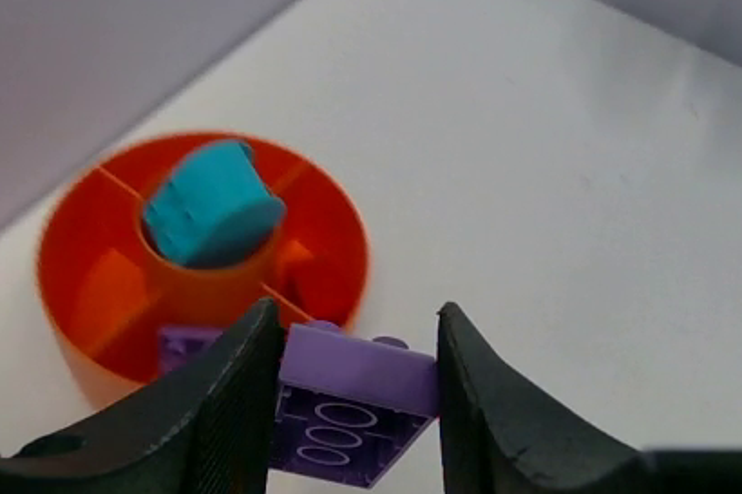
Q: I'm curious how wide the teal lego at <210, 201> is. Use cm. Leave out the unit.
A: 5.6
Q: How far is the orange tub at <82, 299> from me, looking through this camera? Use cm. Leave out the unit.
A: 36.2
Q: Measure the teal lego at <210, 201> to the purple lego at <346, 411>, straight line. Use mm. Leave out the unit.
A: 156
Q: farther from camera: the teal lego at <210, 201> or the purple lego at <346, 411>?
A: teal lego
